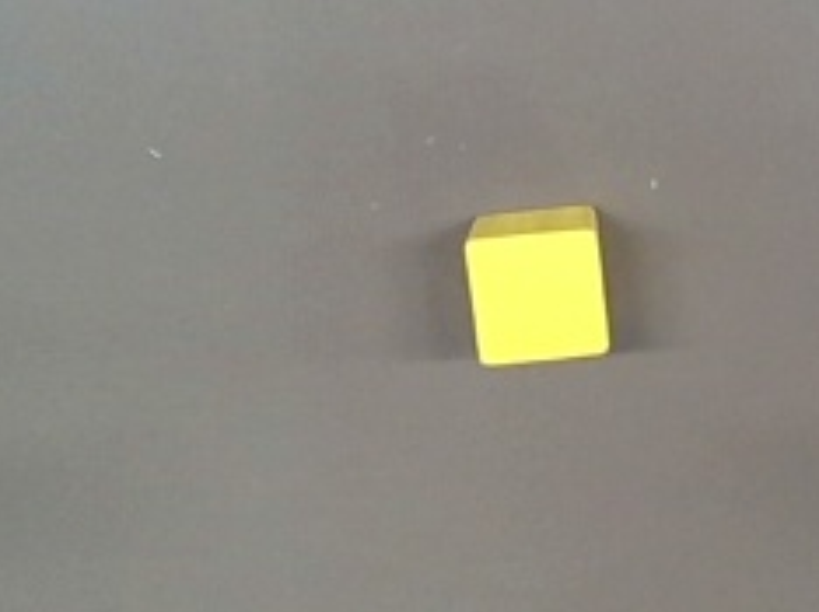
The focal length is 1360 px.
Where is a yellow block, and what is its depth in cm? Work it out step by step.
Location: (537, 257)
Opposite edges: (469, 293), (604, 278)
Apparent size = sqrt((604 - 469)^2 + (293 - 278)^2) = 136 px
Real size: about 5.1 cm
Depth = focal length * real size / apparent size = 1360 * 5.1 / 136 = 51.0 cm
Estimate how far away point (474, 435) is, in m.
0.568
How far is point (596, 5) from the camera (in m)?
0.532
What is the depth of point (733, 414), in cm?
56.6
